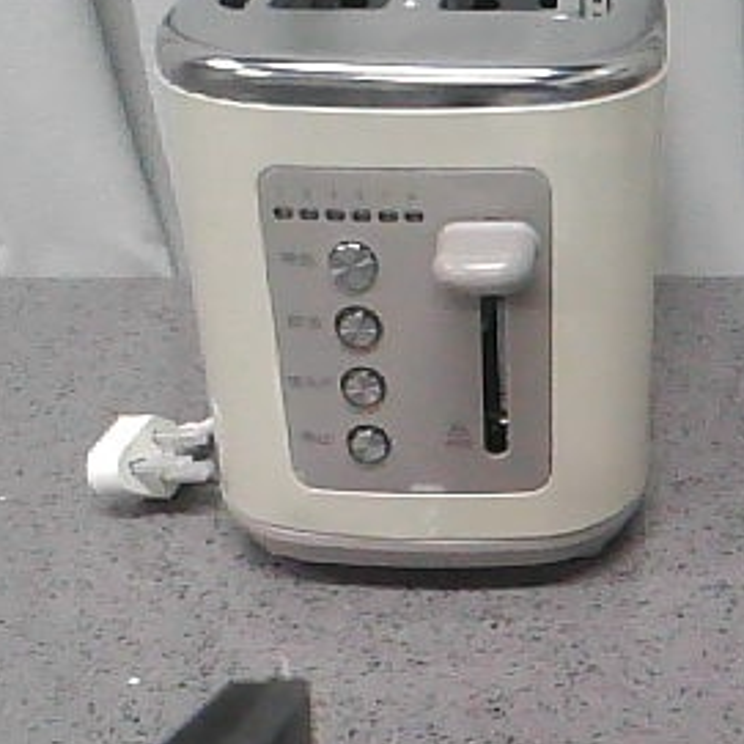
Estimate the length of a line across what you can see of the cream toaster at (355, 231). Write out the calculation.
Actual size ≈ 14.1 cm
Endpoints: (185, 231), (657, 231)
Size in pixels = 657 - 185 = 472 px
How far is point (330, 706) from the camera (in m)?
0.416
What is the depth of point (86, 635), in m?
0.444
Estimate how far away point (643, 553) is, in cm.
48.0
